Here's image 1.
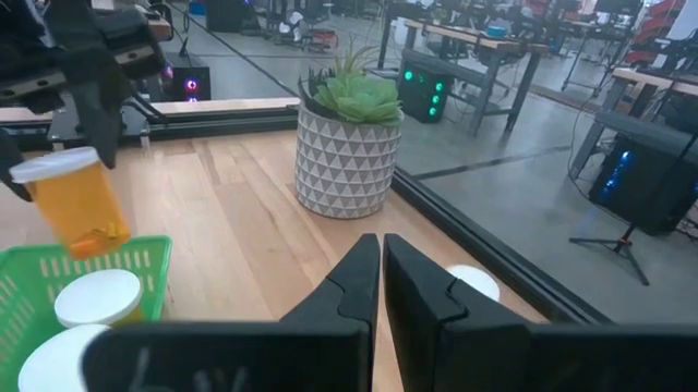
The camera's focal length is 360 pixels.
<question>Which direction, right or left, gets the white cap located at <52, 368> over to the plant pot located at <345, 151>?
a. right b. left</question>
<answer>a</answer>
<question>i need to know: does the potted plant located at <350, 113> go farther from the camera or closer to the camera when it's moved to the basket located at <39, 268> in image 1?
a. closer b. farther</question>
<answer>a</answer>
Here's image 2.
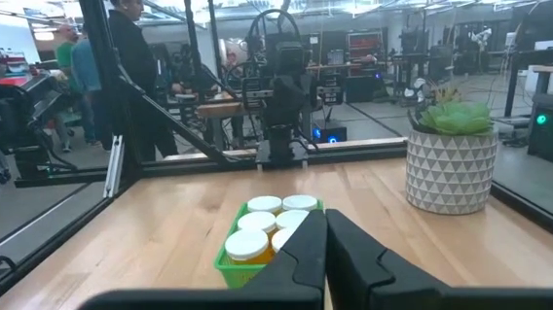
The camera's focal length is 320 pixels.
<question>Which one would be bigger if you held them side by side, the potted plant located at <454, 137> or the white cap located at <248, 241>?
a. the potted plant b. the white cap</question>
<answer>a</answer>
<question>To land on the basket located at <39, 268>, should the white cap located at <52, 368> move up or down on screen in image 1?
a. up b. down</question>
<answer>a</answer>
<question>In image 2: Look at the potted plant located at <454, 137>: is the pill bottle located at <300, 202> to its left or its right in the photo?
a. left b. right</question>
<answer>a</answer>
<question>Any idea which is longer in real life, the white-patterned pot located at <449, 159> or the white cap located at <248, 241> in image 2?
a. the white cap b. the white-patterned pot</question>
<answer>b</answer>
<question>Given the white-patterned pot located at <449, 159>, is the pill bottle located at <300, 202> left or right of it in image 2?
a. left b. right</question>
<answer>a</answer>
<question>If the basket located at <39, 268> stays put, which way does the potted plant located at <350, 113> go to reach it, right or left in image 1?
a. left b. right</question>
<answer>a</answer>
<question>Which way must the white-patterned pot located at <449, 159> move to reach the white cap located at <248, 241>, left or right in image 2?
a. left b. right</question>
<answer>a</answer>
